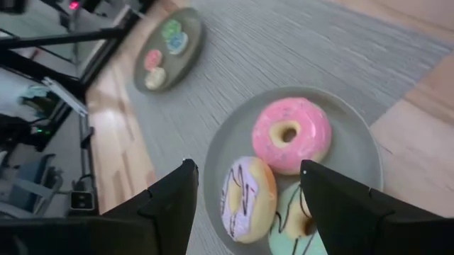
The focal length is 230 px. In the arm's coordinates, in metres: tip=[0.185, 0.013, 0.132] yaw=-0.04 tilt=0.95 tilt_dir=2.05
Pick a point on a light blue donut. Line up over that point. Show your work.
Light blue donut: at (299, 244)
Where the gripper would land: (327, 201)
Gap right in the image ~ -0.021 m
Gap up in the image ~ -0.038 m
Image right, in the arm's axes = (cos(yaw), sin(yaw)) = (cos(-0.04), sin(-0.04)) = (0.999, -0.040)
Image up, in the arm's axes = (-sin(yaw), cos(yaw)) = (0.040, 0.999)
Move = gap right * image right + gap up * image up = -0.021 * (0.999, -0.040) + (-0.038) * (0.040, 0.999) = (-0.022, -0.037) m
Goal = tip + move = (0.185, 0.013) + (-0.022, -0.037) = (0.163, -0.024) m
Distance to move = sqrt((-0.022)**2 + (-0.037)**2) = 0.043 m
Lined up before the move (within 0.02 m)? 0.043 >= 0.02, so no
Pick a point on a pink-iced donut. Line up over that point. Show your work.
Pink-iced donut: at (292, 127)
Where the gripper would land: (327, 201)
Gap right in the image ~ -0.016 m
Gap up in the image ~ 0.072 m
Image right, in the arm's axes = (cos(yaw), sin(yaw)) = (cos(-0.04), sin(-0.04)) = (0.999, -0.040)
Image up, in the arm's axes = (-sin(yaw), cos(yaw)) = (0.040, 0.999)
Move = gap right * image right + gap up * image up = -0.016 * (0.999, -0.040) + 0.072 * (0.040, 0.999) = (-0.013, 0.073) m
Goal = tip + move = (0.185, 0.013) + (-0.013, 0.073) = (0.172, 0.086) m
Distance to move = sqrt((-0.013)**2 + 0.073**2) = 0.074 m
Lined up before the move (within 0.02 m)? 0.074 >= 0.02, so no
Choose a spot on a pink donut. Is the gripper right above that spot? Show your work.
Pink donut: at (153, 59)
Where the gripper would land: (327, 201)
Gap right in the image ~ -0.298 m
Gap up in the image ~ 0.310 m
Image right, in the arm's axes = (cos(yaw), sin(yaw)) = (cos(-0.04), sin(-0.04)) = (0.999, -0.040)
Image up, in the arm's axes = (-sin(yaw), cos(yaw)) = (0.040, 0.999)
Move = gap right * image right + gap up * image up = -0.298 * (0.999, -0.040) + 0.310 * (0.040, 0.999) = (-0.285, 0.322) m
Goal = tip + move = (0.185, 0.013) + (-0.285, 0.322) = (-0.100, 0.335) m
Distance to move = sqrt((-0.285)**2 + 0.322**2) = 0.430 m
Lined up (within 0.02 m)? 0.430 >= 0.02, so no
